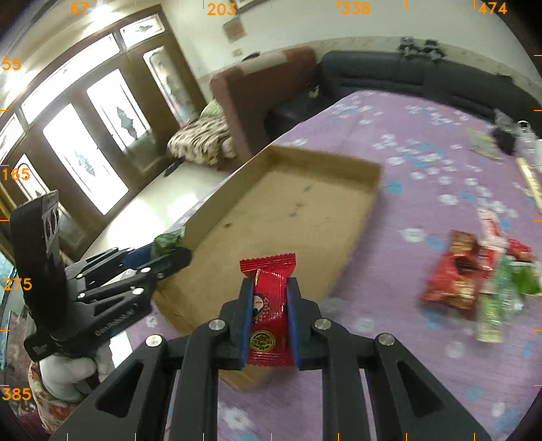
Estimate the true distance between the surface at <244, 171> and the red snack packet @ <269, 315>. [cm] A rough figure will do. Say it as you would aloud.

Twenty-seven centimetres

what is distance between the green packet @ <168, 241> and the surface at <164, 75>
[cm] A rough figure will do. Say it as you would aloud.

Three hundred twenty-six centimetres

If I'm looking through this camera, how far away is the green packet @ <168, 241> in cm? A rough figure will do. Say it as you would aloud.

Seventeen centimetres

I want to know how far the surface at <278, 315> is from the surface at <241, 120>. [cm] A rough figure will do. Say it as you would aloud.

One hundred thirty-four centimetres

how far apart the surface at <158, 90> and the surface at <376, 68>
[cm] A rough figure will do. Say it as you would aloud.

Two hundred seventy centimetres

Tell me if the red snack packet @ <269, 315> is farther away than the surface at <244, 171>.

No

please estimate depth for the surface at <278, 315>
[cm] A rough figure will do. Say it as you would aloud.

Ten centimetres

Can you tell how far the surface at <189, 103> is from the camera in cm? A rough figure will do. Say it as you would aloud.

Two hundred sixty centimetres

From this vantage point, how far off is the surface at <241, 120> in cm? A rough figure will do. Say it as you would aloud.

One hundred twenty centimetres

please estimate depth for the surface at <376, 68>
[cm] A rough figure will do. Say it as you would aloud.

Ninety-three centimetres

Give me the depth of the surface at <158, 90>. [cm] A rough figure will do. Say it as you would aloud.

Two hundred twelve centimetres

